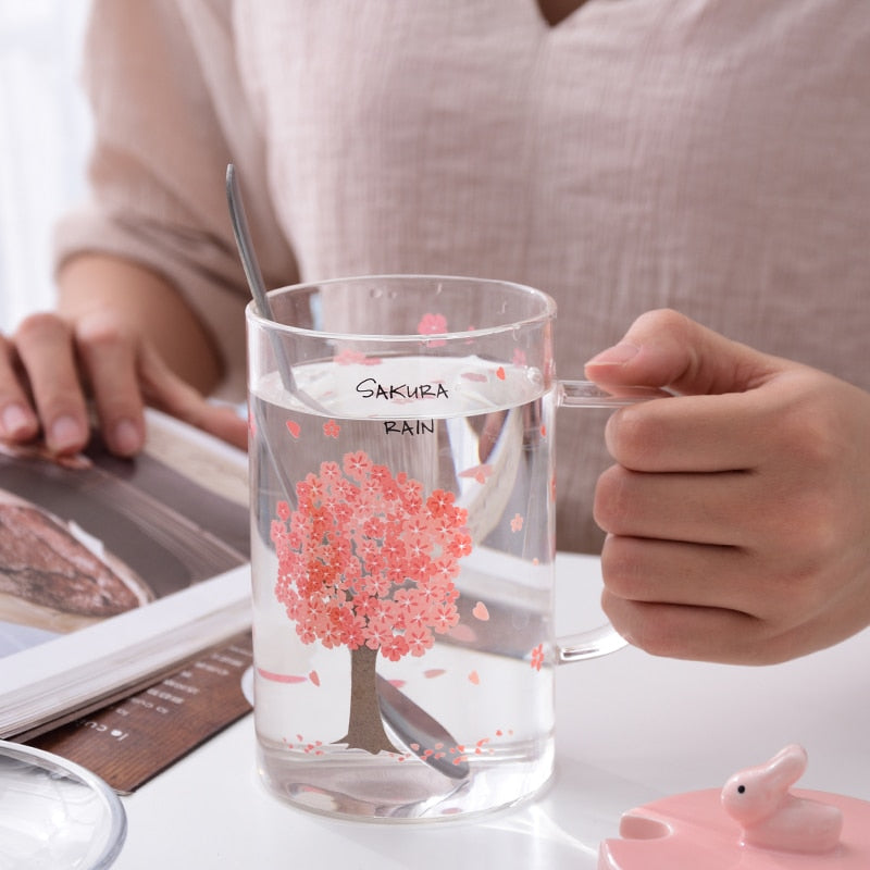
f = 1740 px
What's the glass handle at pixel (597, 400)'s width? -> Best guess: 3.0 centimeters.
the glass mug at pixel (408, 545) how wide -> Something like 7.4 centimeters.
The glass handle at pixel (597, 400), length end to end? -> I'd guess 7.2 centimeters.
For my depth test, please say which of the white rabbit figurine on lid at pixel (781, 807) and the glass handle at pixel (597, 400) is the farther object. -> I think the glass handle.
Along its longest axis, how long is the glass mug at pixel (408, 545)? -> Approximately 13.5 centimeters.
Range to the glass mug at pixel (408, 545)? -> Approximately 42.3 centimeters.
